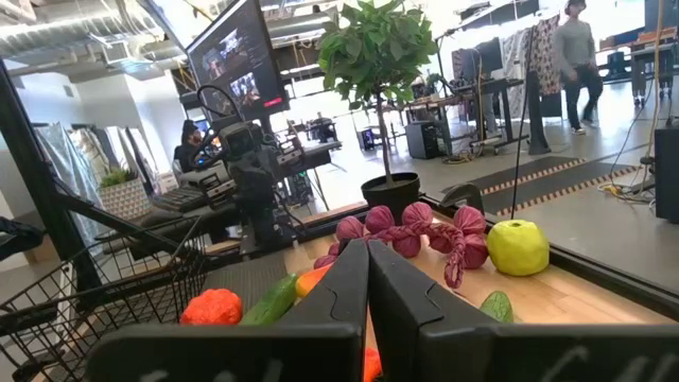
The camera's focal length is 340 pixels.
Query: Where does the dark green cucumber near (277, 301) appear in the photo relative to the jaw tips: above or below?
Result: The dark green cucumber near (277, 301) appears below the jaw tips in the photo.
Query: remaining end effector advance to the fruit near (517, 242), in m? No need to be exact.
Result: Something like 0.29 meters.
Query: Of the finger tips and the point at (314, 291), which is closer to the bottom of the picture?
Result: The point at (314, 291) is closer to the bottom edge than the finger tips.
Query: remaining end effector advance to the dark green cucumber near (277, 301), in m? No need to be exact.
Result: Something like 0.30 meters.
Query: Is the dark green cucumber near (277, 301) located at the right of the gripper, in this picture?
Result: No
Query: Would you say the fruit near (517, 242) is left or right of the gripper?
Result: For the fruit near (517, 242), it's right.
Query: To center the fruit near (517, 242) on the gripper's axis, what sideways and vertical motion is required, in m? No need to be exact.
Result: Shift 0.22 meters to the right and 0.16 meters down.
